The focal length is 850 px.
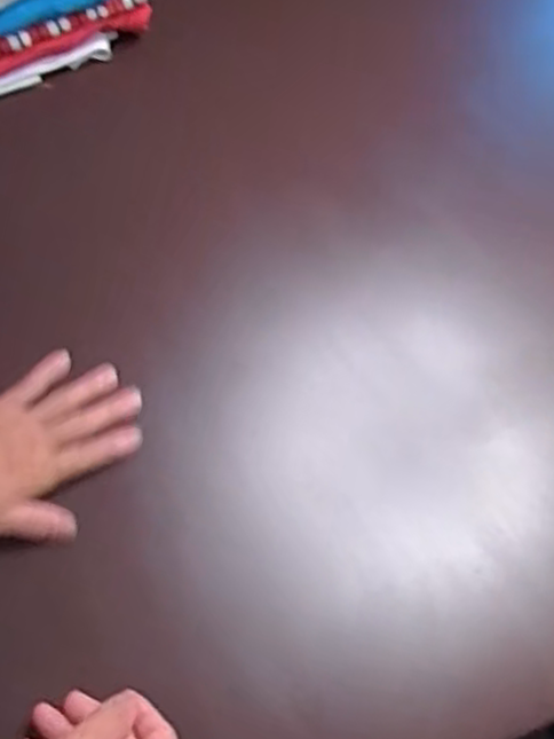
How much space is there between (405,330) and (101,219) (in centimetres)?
31.5

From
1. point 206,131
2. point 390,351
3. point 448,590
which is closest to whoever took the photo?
point 448,590

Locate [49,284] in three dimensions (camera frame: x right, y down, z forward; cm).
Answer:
(-22.6, -8.4, 83.6)

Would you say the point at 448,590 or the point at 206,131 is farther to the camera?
the point at 206,131

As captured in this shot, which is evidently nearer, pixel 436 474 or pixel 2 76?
pixel 436 474

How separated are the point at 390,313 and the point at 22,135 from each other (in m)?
0.41

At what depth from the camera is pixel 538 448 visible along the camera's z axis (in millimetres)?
735

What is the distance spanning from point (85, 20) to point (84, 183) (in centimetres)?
15.9

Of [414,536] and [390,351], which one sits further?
[390,351]

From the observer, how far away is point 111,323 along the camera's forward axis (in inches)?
32.86

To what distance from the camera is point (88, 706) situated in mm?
594

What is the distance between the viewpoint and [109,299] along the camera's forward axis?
833 mm

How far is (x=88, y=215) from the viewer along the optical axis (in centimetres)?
82.9

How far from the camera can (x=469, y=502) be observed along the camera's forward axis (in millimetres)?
717

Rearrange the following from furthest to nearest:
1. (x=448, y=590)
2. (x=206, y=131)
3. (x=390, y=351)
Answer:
(x=206, y=131), (x=390, y=351), (x=448, y=590)

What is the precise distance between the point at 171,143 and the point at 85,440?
13.88 inches

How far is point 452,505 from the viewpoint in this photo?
2.357 feet

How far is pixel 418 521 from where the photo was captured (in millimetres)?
716

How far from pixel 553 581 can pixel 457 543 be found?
0.07 metres

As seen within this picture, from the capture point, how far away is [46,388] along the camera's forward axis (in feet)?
2.28

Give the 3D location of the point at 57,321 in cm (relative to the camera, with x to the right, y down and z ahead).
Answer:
(-21.8, -4.8, 83.9)

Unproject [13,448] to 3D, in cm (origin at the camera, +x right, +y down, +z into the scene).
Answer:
(-20.4, 6.1, 65.3)

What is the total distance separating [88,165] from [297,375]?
0.30m
